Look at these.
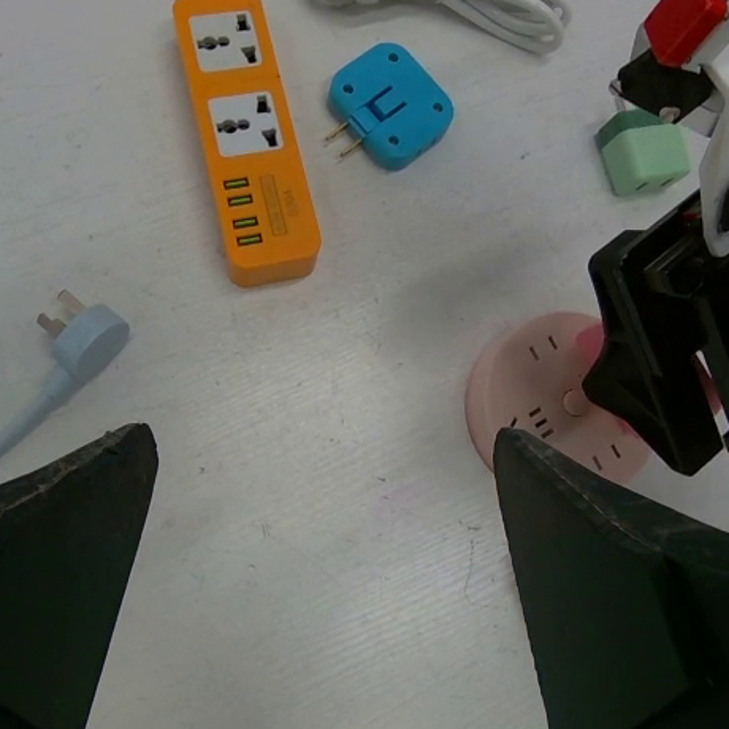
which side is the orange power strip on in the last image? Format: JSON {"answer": "left"}
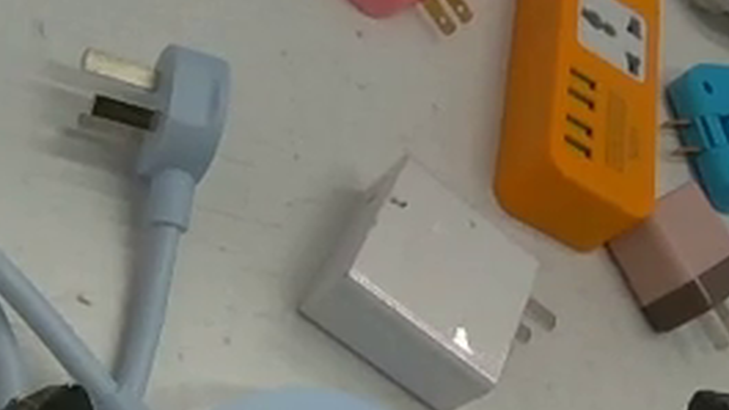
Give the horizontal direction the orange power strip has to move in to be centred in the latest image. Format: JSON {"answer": "left"}
